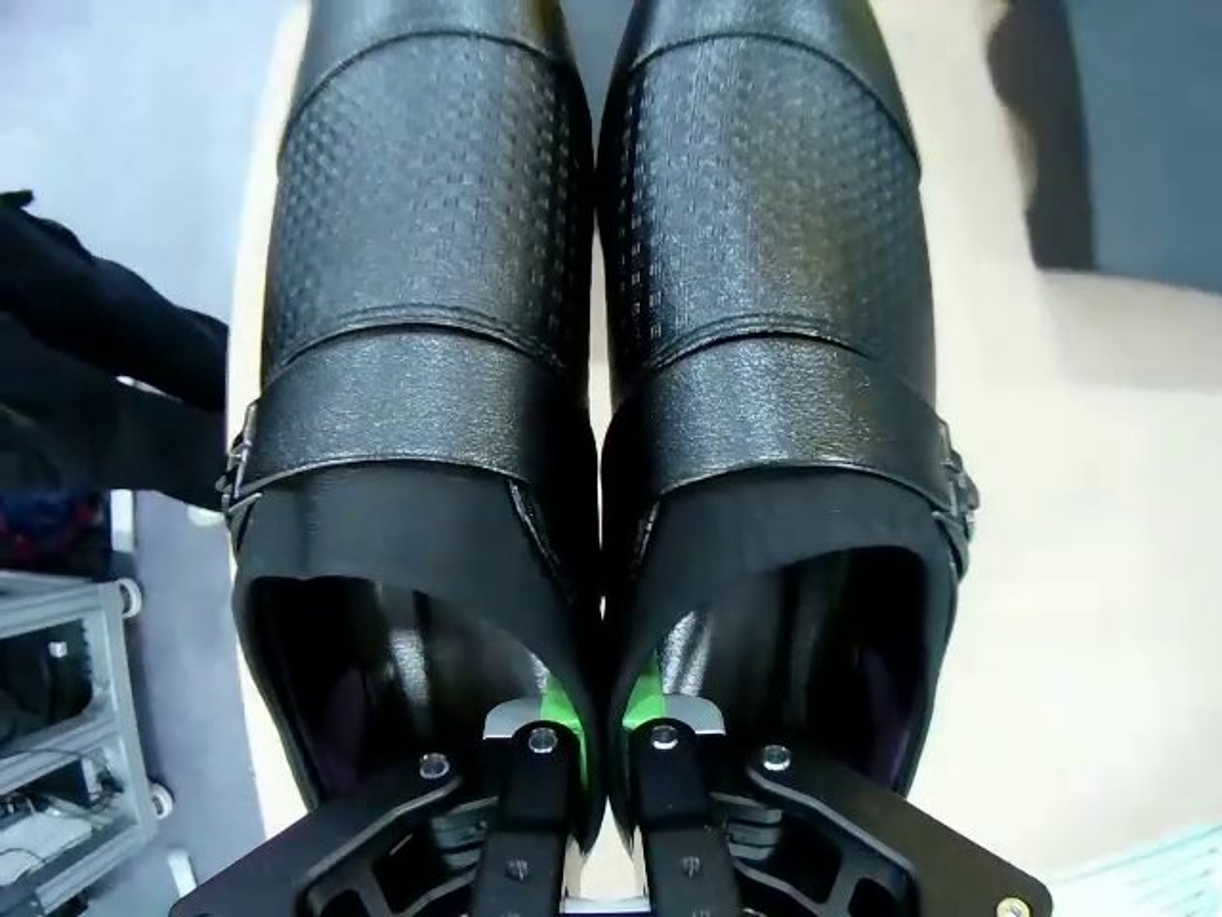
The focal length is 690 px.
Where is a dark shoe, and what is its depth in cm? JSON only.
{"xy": [787, 488], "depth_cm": 10.8}
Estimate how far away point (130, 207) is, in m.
1.299
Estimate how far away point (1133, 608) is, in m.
0.343
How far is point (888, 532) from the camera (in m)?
0.106
